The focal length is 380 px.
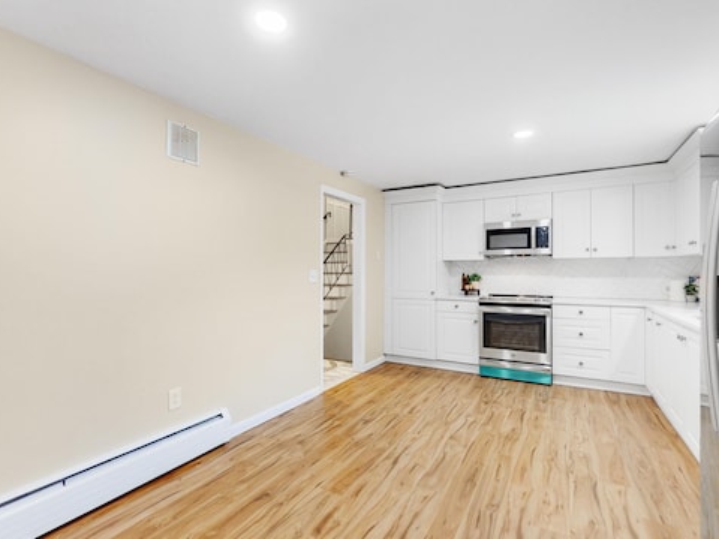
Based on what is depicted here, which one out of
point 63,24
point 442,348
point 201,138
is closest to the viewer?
point 63,24

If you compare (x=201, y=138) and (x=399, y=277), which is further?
(x=399, y=277)

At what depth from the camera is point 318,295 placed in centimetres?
394

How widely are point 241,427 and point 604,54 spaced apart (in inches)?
135

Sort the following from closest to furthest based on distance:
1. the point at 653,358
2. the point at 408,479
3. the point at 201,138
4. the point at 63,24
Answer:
the point at 63,24 → the point at 408,479 → the point at 201,138 → the point at 653,358

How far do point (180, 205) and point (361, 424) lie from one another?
217cm

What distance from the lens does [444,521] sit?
193cm

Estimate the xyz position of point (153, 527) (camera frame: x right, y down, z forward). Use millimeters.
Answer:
(-1025, 1292, 1945)

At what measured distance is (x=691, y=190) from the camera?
322 centimetres

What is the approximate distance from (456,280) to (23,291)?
4.48m

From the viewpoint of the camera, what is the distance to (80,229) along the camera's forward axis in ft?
6.95

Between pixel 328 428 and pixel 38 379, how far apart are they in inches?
75.0

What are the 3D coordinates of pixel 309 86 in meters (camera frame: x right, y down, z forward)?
(-0.30, -1.12, 2.34)

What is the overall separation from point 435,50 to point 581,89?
41.6 inches

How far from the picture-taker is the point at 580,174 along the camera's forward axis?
419cm

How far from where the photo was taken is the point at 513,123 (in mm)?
2850

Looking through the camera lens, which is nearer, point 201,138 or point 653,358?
point 201,138

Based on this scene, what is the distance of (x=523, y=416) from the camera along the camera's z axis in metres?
3.25

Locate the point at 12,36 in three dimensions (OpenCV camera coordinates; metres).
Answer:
(-1.66, -1.12, 1.89)

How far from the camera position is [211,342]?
283cm

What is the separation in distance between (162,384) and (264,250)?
1.28m

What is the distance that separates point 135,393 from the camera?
2.36 m

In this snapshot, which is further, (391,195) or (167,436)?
(391,195)
